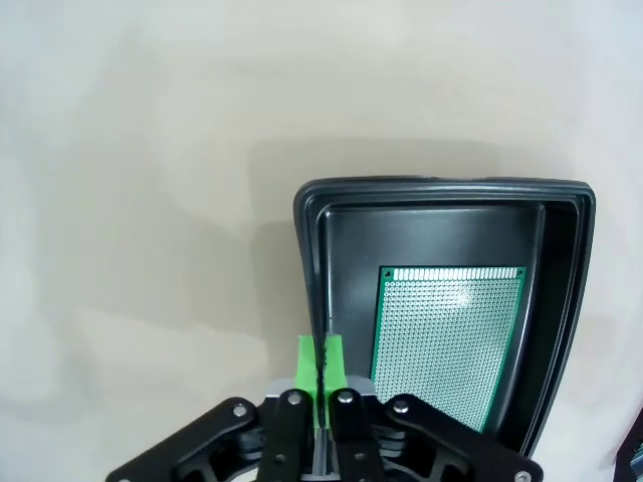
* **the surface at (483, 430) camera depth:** 196 millimeters
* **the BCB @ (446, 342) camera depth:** 176 millimeters
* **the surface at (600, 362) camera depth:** 200 millimeters
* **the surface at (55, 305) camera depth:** 154 millimeters
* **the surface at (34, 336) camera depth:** 157 millimeters
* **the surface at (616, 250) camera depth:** 177 millimeters
